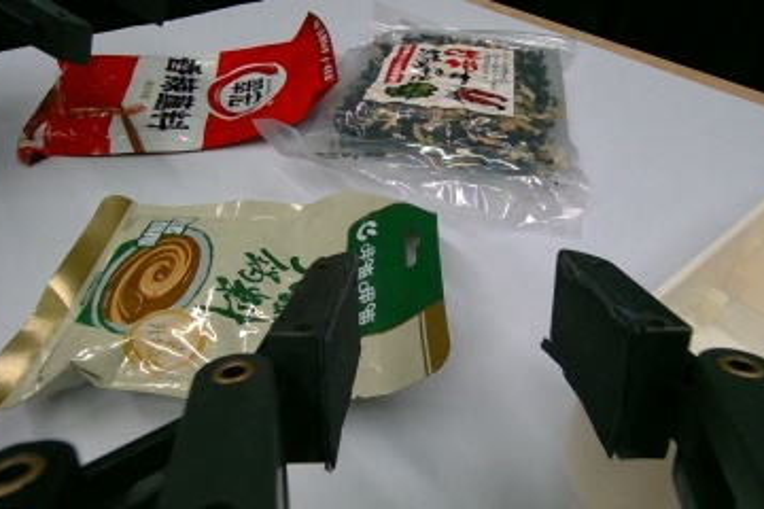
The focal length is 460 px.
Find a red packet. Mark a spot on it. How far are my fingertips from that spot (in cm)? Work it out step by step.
Where the fingertips would meet: pixel (454, 281), depth ~ 11.2 cm
Red packet: pixel (128, 104), depth ~ 32.9 cm
Ahead = object depth - fingertip depth = 32.9 - 11.2 = 21.7 cm
Right of the fingertips ~ -21.7 cm
Down from the fingertips ~ -11.4 cm
Distance = sqrt(ahead**2 + right**2 + down**2) = sqrt(21.7**2 + (-21.7)**2 + (-11.4)**2) = 32.7 cm
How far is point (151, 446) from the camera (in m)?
0.064
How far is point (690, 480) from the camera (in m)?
0.065
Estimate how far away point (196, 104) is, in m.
0.344
